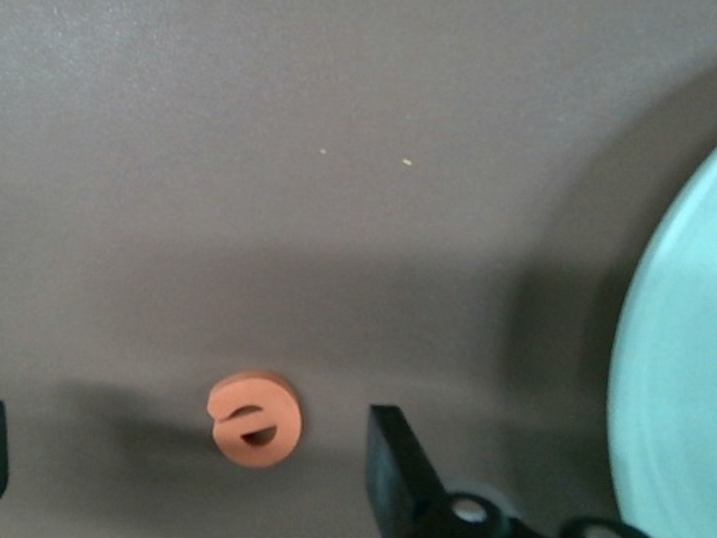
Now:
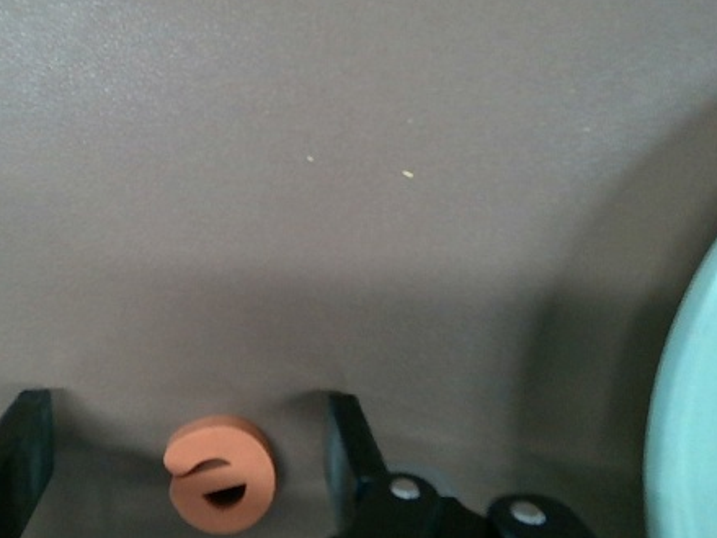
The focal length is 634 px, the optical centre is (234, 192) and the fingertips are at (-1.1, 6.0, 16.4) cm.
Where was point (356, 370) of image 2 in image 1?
[367, 330]
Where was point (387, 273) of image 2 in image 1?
[392, 247]
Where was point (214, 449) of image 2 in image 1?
[249, 398]
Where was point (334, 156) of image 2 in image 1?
[343, 148]
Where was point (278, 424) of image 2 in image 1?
[302, 376]
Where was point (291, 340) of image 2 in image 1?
[311, 306]
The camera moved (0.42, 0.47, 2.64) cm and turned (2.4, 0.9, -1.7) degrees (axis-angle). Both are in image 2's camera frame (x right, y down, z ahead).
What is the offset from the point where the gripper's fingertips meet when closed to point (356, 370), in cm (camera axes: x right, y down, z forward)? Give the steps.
Match in image 1: (367, 330)
Lens distortion: small
With the camera's turn undone = (367, 330) rotated by (-2.4, -0.9, 1.7) degrees = (353, 361)
Disparity in y = 361 - 370 = -9 px, too small to triangulate
Estimated depth ≈ 15.2 cm
Right of the camera = (x - centre x) · depth / focal length = (356 - 234) · 15.2 / 634 = 2.9 cm
Down from the camera = (y - centre y) · depth / focal length = (370 - 192) · 15.2 / 634 = 4.3 cm
Offset = (right, down, depth) - fingertips = (2.9, 4.3, 15.2) - (-1.1, 6.0, 16.4) = (4.0, -1.7, -1.2) cm
Is that point where the fingertips would close? maybe
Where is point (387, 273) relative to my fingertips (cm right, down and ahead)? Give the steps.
Match in image 1: (392, 247)
Lens distortion: small
With the camera's turn undone = (392, 247) rotated by (-2.4, -0.9, 1.7) degrees = (380, 278)
Disparity in x = 380 - 387 = -7 px, too small to triangulate
Estimated depth ≈ 15.1 cm
Right of the camera = (x - centre x) · depth / focal length = (387 - 234) · 15.1 / 634 = 3.6 cm
Down from the camera = (y - centre y) · depth / focal length = (273 - 192) · 15.1 / 634 = 1.9 cm
Offset = (right, down, depth) - fingertips = (3.6, 1.9, 15.1) - (-1.1, 6.0, 16.4) = (4.7, -4.1, -1.3) cm
Is that point where the fingertips would close? no
